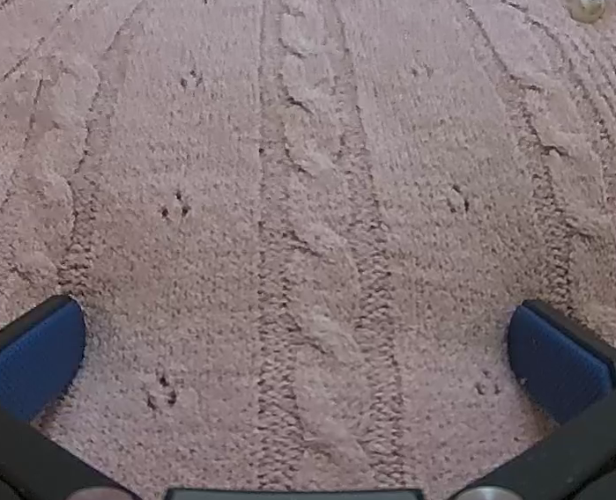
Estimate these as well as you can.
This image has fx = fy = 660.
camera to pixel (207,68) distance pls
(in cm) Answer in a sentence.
From the lens, pixel (207,68) is about 19.7cm away.
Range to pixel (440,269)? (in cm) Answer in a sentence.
From the viewpoint of this photo, pixel (440,269) is 14.5cm away.
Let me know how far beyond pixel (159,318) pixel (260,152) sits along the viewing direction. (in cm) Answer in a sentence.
The distance from the camera to pixel (260,152) exceeds that to pixel (159,318) by 3.2cm.
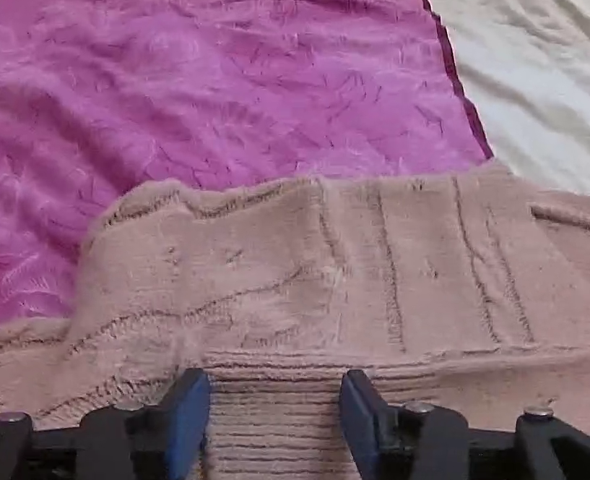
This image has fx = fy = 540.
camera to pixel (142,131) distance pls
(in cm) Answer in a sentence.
From the lens, pixel (142,131) is about 27.5cm away.
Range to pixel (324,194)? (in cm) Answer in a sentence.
From the viewpoint of this photo, pixel (324,194) is 24.2cm away.
